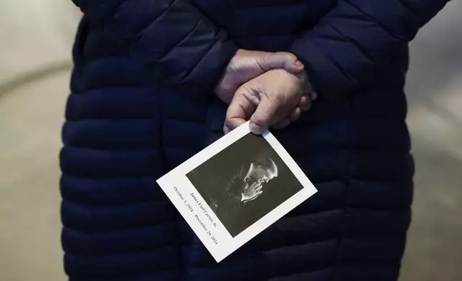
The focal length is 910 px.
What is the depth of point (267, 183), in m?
1.273
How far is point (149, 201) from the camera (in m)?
1.377
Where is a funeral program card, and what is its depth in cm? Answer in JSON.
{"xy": [236, 189], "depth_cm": 126.8}
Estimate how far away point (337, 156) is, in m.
1.359
